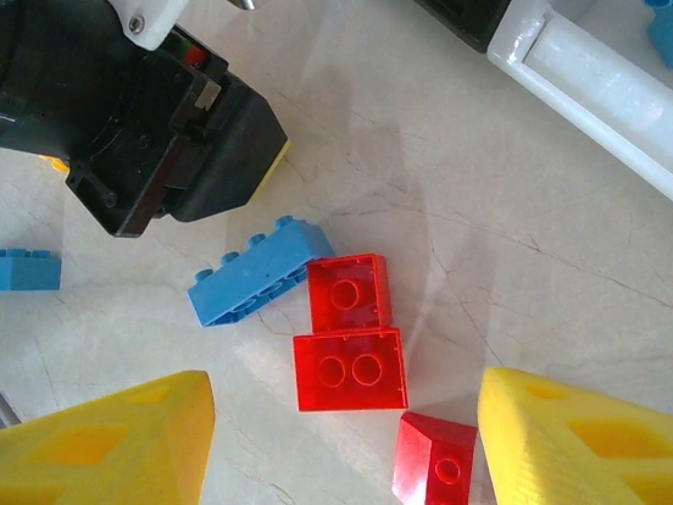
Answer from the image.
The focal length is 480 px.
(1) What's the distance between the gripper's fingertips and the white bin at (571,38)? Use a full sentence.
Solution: Measured from the fingertips, the white bin at (571,38) is 5.8 inches away.
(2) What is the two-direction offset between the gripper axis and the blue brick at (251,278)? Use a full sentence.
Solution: It's 1.6 inches to the left and 1.8 inches down in the gripper's frame.
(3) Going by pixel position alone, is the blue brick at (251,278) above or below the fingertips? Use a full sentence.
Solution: The blue brick at (251,278) appears above the fingertips in the shot.
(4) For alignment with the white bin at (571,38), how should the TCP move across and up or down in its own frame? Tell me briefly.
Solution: Go 3.2 inches to the right and 2.1 inches up.
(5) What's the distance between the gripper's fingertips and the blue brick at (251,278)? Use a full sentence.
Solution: Measured from the fingertips, the blue brick at (251,278) is 4.9 inches away.
